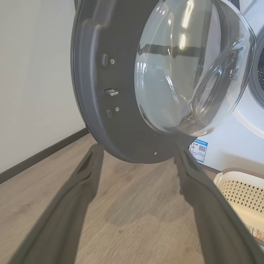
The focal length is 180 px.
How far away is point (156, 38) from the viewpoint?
0.285 meters

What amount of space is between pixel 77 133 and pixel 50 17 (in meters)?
0.628

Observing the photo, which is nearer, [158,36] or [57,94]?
[158,36]

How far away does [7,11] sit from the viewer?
2.273ft

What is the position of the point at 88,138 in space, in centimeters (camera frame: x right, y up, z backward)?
(-27.6, -4.2, -115.9)

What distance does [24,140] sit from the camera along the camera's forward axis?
3.075ft

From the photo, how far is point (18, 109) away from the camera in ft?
2.835

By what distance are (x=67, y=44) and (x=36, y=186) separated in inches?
27.10

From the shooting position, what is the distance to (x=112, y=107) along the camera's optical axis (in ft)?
0.974

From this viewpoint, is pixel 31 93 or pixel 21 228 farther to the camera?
pixel 31 93

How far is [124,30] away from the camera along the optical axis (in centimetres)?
25.3

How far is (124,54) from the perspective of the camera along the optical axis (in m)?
0.271

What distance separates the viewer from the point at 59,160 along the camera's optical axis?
99.3cm

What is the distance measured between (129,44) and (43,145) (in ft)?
3.005

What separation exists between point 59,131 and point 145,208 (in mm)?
658

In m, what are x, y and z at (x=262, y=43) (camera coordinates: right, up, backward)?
(0.350, 0.238, -0.441)

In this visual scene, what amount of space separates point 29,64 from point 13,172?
0.537 m

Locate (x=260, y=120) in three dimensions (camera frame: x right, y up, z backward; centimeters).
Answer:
(41.9, 3.7, -55.1)

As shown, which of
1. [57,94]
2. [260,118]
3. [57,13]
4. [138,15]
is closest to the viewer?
[138,15]

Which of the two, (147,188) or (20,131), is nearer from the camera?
(147,188)

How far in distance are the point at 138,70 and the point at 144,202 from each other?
54.3 centimetres

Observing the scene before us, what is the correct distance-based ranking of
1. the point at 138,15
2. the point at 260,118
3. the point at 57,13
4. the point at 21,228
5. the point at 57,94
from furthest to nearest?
the point at 57,94 → the point at 57,13 → the point at 21,228 → the point at 260,118 → the point at 138,15
